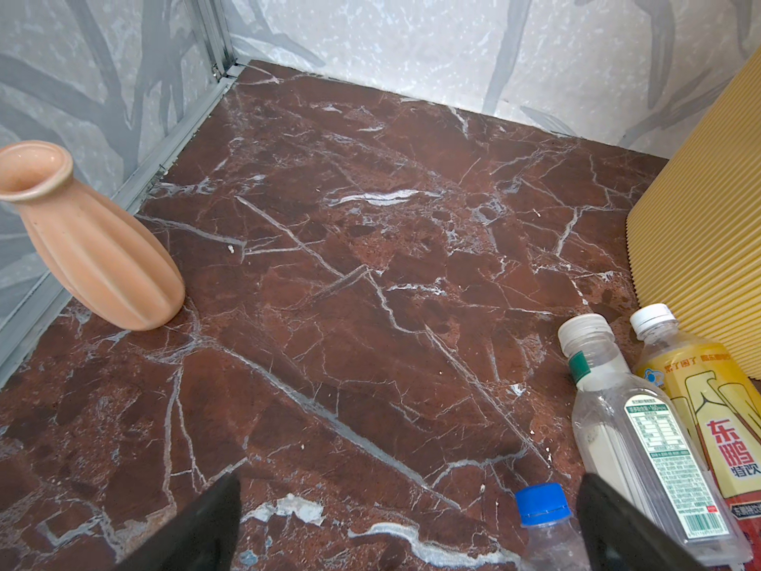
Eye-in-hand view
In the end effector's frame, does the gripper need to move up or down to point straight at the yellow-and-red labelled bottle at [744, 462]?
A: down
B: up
A

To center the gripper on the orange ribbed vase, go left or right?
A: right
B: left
B

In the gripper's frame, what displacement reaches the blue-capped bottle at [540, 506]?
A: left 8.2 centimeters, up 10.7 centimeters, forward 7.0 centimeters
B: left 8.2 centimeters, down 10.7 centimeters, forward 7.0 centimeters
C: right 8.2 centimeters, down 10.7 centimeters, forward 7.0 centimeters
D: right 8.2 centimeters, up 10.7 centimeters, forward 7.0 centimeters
C

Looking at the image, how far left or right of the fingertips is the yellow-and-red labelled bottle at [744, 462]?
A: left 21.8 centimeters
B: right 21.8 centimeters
B

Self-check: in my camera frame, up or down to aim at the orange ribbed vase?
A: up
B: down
A

